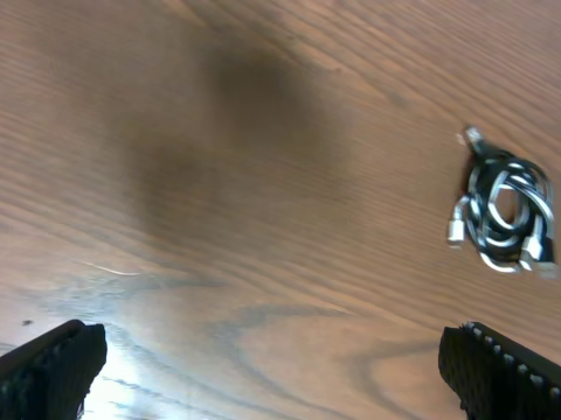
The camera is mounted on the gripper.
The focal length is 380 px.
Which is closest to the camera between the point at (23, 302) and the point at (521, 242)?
The point at (23, 302)

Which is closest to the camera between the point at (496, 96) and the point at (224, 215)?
The point at (224, 215)

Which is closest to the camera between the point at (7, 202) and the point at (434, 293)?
The point at (7, 202)

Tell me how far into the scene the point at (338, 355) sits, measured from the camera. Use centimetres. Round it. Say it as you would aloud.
Twenty-nine centimetres

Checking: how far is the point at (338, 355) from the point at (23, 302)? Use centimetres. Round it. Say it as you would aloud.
Twenty-two centimetres

